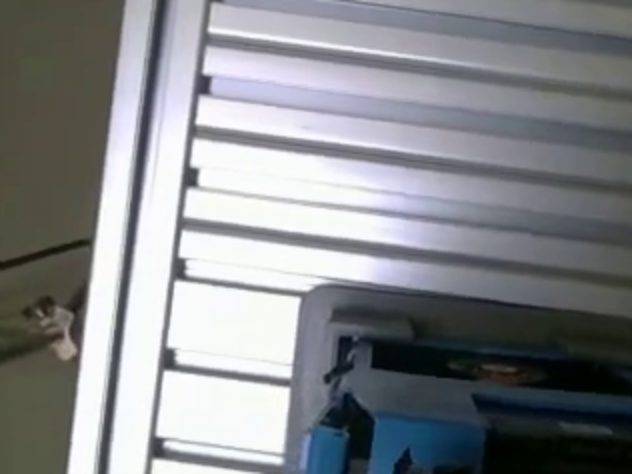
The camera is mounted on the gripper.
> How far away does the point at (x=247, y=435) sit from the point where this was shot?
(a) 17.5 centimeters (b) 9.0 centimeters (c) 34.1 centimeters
c
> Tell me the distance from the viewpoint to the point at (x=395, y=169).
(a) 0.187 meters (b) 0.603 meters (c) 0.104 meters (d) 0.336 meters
d
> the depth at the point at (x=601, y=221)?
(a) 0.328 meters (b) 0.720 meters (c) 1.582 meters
a
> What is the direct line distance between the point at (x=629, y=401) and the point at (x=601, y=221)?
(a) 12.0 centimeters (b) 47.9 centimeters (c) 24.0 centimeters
a
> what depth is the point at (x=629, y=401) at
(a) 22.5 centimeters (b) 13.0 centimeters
a
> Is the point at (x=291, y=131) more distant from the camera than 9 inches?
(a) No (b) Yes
b
